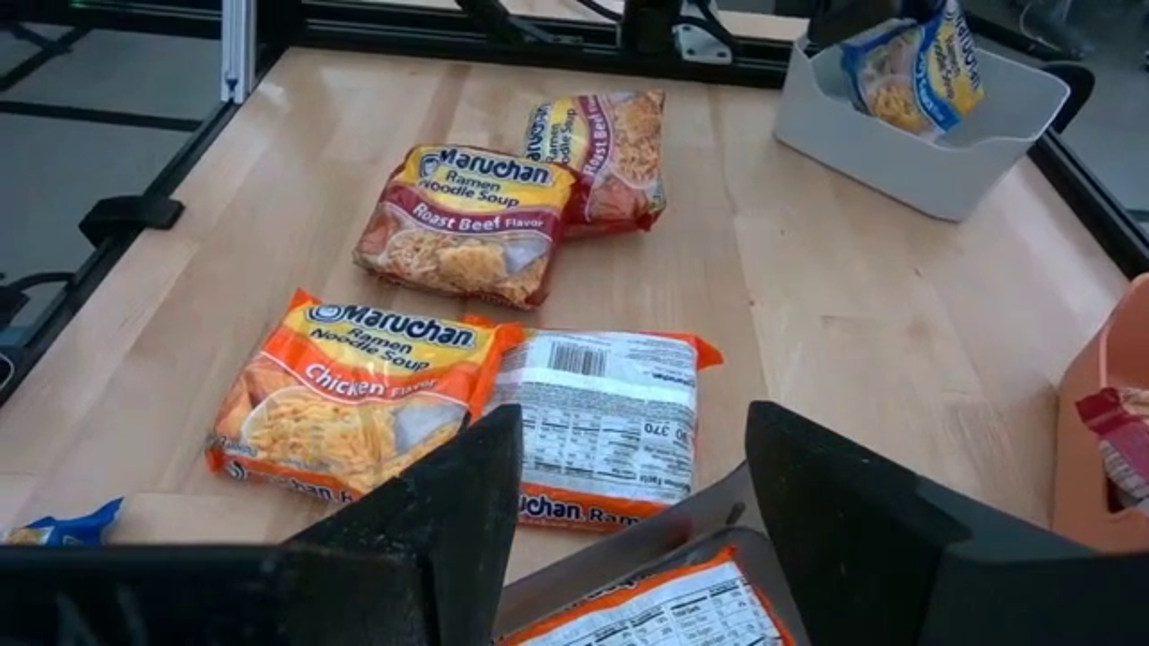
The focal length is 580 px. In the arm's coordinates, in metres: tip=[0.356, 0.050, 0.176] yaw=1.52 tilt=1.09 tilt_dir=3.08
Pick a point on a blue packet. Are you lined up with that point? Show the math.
Blue packet: pixel (54, 530)
Where the gripper would land if lowered vertically: below the picture
Error right in the picture ≈ -0.226 m
Error up in the picture ≈ 0.039 m
Picture right, in the arm's axes = (cos(yaw), sin(yaw)) = (cos(1.52), sin(1.52)) = (0.051, 0.999)
Picture up, in the arm's axes = (-sin(yaw), cos(yaw)) = (-0.999, 0.051)
Move = error right * picture right + error up * picture up = -0.226 * (0.051, 0.999) + 0.039 * (-0.999, 0.051) = (-0.050, -0.224) m
Target = tip + move = (0.356, 0.050) + (-0.050, -0.224) = (0.306, -0.174) m
Length of the move = sqrt((-0.050)^2 + (-0.224)^2) = 0.230 m
Lined up (within 0.02 m)? 0.230 >= 0.02, so no
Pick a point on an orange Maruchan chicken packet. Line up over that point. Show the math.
Orange Maruchan chicken packet: pixel (600, 384)
Where the gripper would land if lowered vertically: below the picture
Error right in the picture ≈ 0.005 m
Error up in the picture ≈ 0.120 m
Picture right, in the arm's axes = (cos(yaw), sin(yaw)) = (cos(1.52), sin(1.52)) = (0.051, 0.999)
Picture up, in the arm's axes = (-sin(yaw), cos(yaw)) = (-0.999, 0.051)
Move = error right * picture right + error up * picture up = 0.005 * (0.051, 0.999) + 0.120 * (-0.999, 0.051) = (-0.120, 0.011) m
Target = tip + move = (0.356, 0.050) + (-0.120, 0.011) = (0.236, 0.061) m
Length of the move = sqrt((-0.120)^2 + 0.011^2) = 0.121 m
Lined up already (within 0.02 m)? 0.121 >= 0.02, so no
